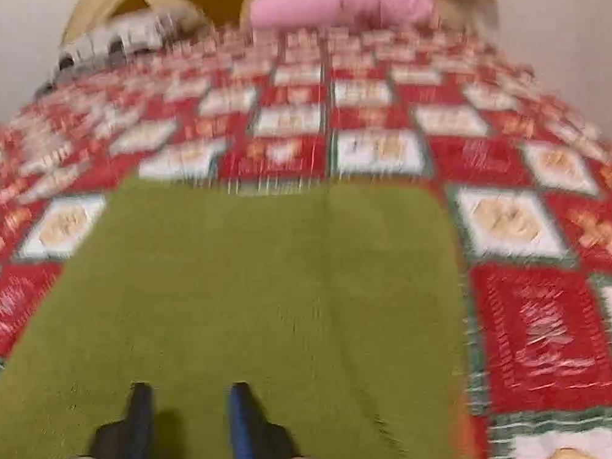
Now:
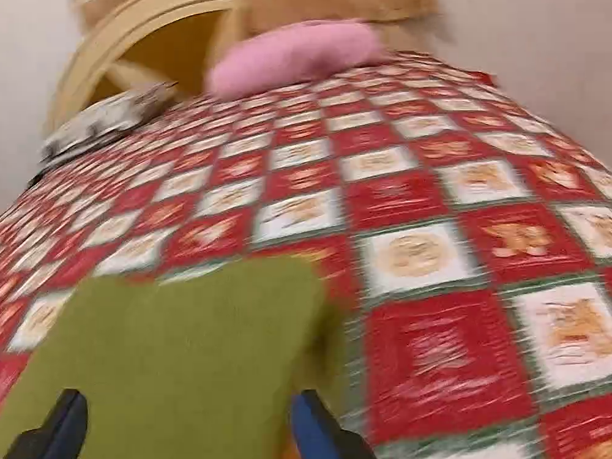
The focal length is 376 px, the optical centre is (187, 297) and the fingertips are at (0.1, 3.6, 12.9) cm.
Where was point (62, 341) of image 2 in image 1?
[103, 255]
